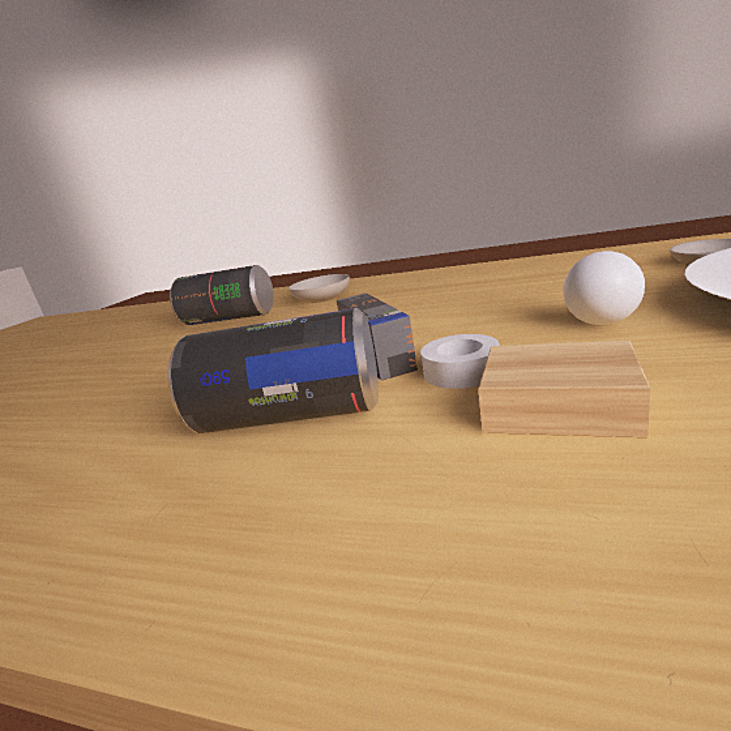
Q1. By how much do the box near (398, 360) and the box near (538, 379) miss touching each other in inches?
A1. 2.5 inches

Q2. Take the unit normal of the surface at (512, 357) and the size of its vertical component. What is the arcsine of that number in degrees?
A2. 90°

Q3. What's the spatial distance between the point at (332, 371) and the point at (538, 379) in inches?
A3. 4.4 inches

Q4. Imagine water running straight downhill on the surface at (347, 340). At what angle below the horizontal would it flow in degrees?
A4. 47°

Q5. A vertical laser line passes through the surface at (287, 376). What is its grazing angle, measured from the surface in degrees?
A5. 14°

